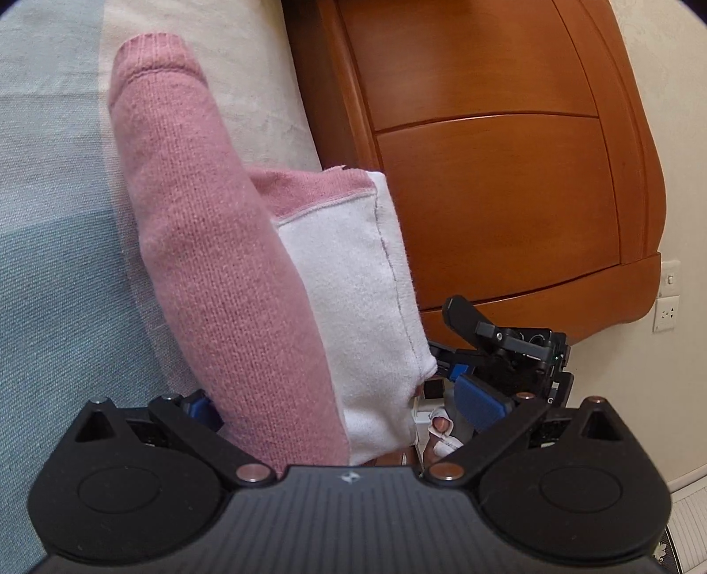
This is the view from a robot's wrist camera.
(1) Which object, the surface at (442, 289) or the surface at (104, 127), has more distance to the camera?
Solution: the surface at (442, 289)
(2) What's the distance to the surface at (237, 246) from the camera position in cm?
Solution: 10.4 centimeters
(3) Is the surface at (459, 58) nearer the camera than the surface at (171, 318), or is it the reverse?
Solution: the surface at (171, 318)
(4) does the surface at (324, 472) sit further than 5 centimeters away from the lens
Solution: yes
